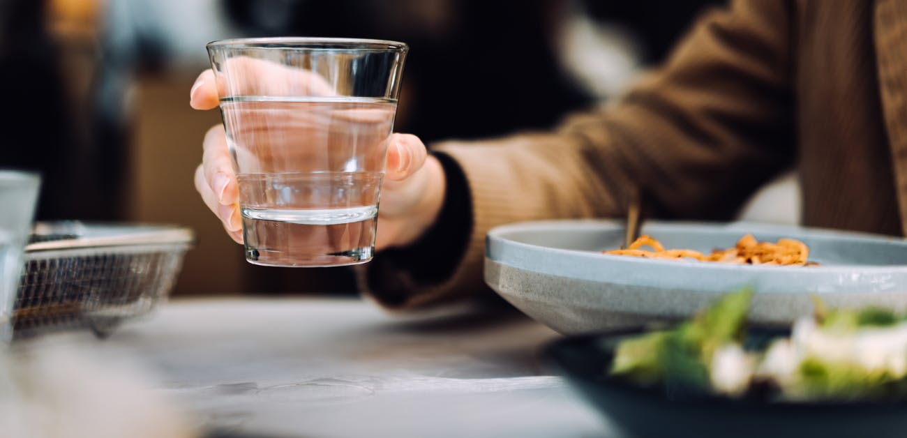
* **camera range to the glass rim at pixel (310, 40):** 43.8 cm
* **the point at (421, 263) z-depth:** 64.4 cm
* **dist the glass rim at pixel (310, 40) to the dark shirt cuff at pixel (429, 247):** 22.5 cm
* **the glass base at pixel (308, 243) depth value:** 46.2 cm
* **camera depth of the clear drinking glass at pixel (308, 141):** 45.1 cm
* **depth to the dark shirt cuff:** 64.1 cm
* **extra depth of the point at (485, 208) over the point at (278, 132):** 19.7 cm
